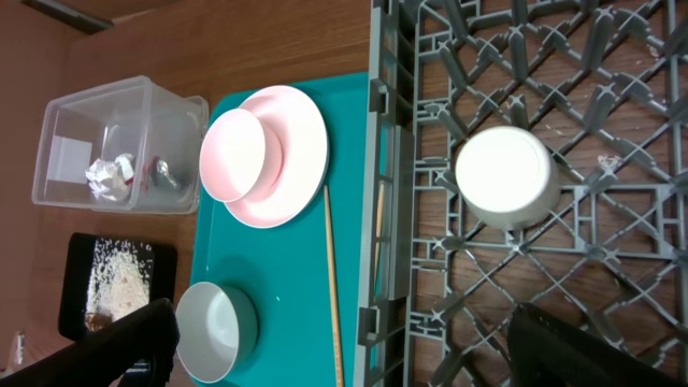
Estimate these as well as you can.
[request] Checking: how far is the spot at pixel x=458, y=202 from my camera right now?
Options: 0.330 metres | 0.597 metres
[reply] 0.330 metres
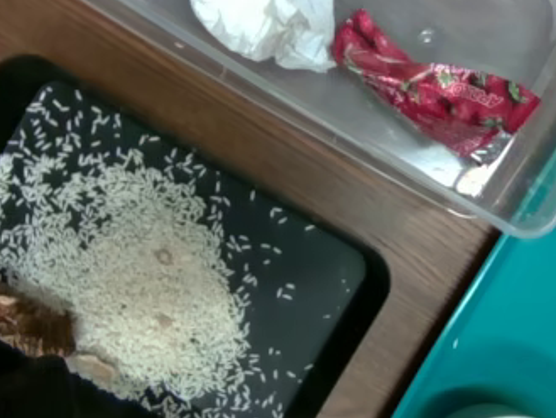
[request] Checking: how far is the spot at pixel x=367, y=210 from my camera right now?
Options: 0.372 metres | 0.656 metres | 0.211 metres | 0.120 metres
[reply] 0.372 metres
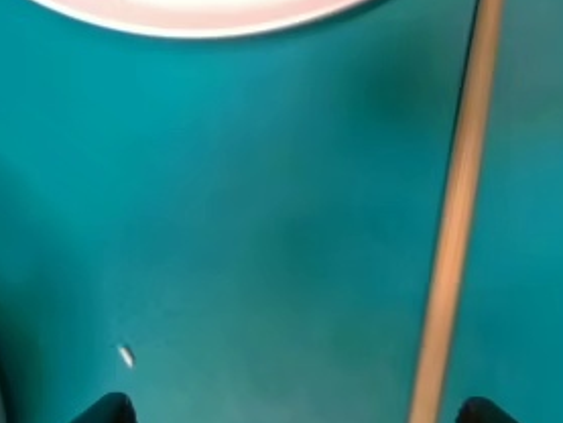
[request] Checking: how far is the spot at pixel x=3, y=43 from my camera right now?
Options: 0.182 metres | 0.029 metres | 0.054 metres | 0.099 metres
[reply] 0.182 metres
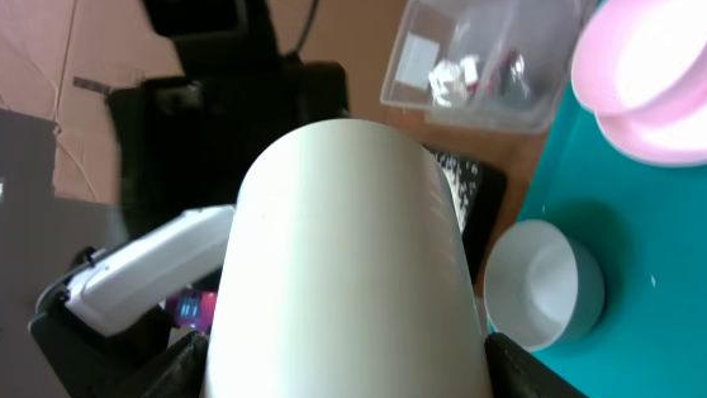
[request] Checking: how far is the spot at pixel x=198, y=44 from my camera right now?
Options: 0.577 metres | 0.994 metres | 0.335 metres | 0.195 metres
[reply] 0.195 metres
